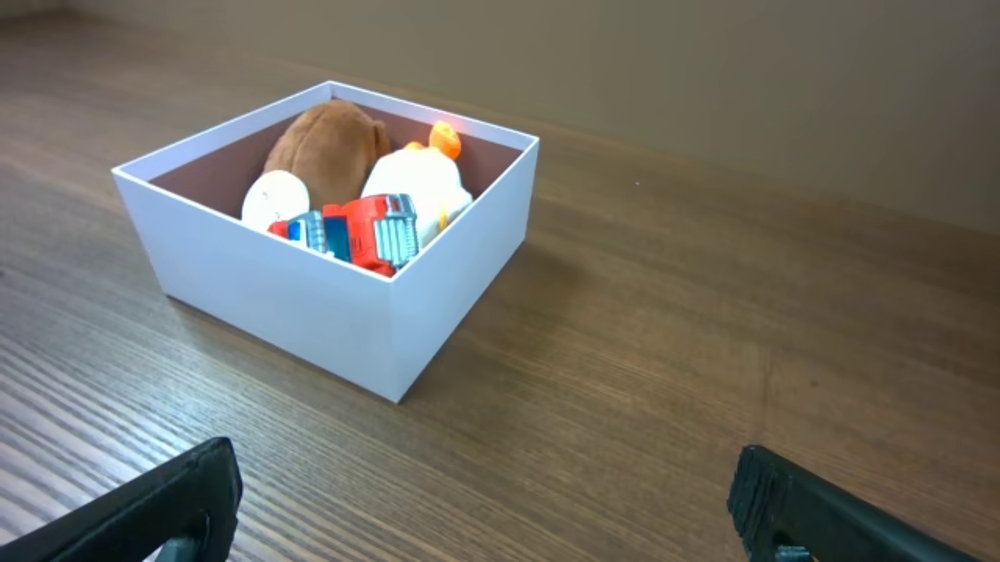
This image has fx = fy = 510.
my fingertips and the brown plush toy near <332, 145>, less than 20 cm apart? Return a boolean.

False

